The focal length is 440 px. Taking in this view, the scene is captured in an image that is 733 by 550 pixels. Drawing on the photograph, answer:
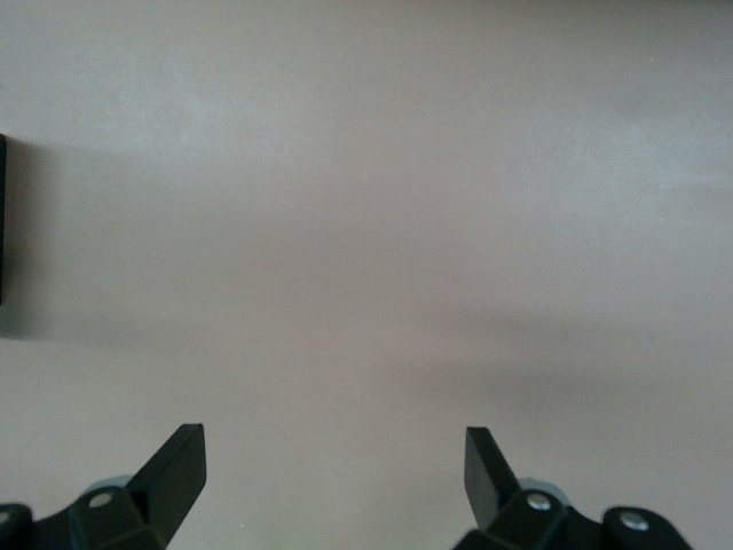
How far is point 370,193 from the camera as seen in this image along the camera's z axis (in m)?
0.553

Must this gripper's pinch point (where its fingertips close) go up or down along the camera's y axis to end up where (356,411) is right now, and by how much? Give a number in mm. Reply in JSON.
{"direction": "down", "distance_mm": 125}

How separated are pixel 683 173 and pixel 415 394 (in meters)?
0.446

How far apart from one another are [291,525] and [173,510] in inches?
22.98

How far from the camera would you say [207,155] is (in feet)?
1.779

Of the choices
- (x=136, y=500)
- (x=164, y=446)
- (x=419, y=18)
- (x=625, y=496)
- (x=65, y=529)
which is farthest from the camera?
(x=625, y=496)

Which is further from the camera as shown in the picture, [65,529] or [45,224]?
[45,224]

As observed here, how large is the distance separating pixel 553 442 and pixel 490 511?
56.7 centimetres

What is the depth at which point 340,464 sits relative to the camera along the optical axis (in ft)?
2.027

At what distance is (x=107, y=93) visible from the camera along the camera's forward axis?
20.76 inches

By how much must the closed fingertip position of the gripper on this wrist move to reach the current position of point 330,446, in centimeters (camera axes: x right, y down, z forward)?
(-4.3, 17.5, 44.9)

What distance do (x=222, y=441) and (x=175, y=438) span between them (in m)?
0.513

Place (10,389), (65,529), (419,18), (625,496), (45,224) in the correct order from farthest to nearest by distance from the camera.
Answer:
(625,496) → (10,389) → (45,224) → (419,18) → (65,529)

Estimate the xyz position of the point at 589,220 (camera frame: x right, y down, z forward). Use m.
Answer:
(0.281, -0.072, 0.564)

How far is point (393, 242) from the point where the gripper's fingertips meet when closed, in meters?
0.416

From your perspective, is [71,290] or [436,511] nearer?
[71,290]

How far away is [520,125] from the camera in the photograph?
0.542 meters

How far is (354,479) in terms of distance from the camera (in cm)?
62.3

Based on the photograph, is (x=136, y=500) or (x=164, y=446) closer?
(x=136, y=500)

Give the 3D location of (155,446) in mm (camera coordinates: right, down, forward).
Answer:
(-297, 235, 609)

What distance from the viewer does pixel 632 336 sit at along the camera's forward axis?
1.942 feet

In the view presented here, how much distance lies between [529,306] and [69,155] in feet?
2.005

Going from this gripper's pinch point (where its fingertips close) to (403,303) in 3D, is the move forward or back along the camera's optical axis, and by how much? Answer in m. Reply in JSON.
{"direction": "forward", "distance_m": 0.415}

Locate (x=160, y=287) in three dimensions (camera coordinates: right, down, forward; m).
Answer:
(-0.269, 0.013, 0.570)

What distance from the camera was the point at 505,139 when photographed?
0.544 meters

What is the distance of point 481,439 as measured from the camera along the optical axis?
140 mm

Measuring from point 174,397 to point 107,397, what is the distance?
0.092 meters
